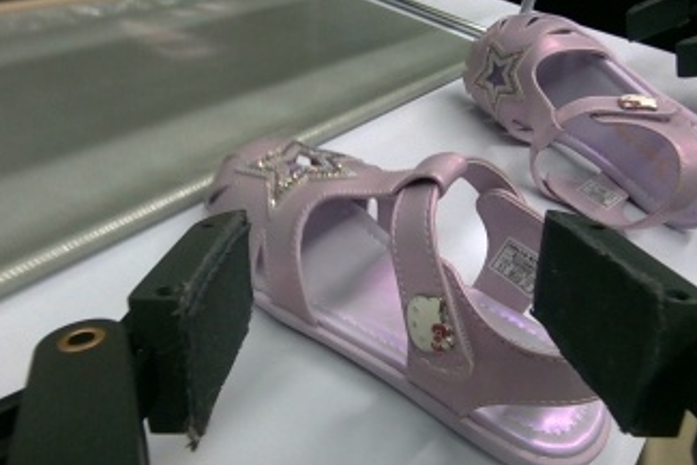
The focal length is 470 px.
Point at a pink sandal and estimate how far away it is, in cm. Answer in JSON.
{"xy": [354, 281], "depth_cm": 18.6}
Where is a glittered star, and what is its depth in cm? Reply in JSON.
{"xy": [294, 163], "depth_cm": 18.0}
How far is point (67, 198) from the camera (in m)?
0.214
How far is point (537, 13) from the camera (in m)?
0.282
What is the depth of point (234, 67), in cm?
33.3
